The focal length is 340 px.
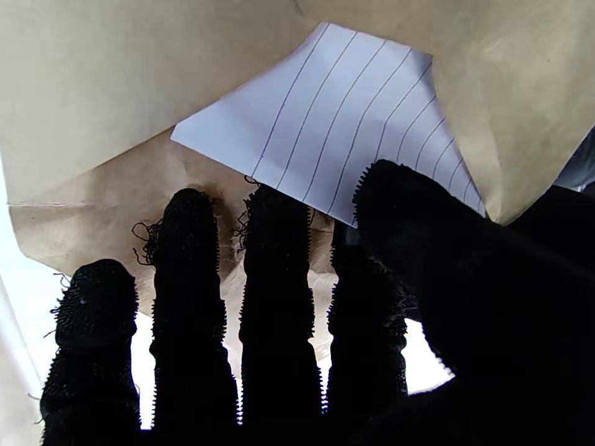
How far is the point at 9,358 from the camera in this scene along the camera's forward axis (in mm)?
402

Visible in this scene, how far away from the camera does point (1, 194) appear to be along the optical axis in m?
0.359

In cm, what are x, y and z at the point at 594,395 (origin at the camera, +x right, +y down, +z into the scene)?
(3.8, 2.2, 4.7)

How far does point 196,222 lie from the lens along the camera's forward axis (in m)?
0.101

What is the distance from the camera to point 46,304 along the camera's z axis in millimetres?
413

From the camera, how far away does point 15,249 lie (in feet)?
1.243

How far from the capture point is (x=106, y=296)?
87mm

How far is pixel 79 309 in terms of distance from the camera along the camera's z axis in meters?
0.085

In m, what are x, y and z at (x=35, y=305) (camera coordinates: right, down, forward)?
(-0.338, 0.106, 0.405)

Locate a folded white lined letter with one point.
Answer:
(336, 129)

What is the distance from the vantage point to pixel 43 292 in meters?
0.408
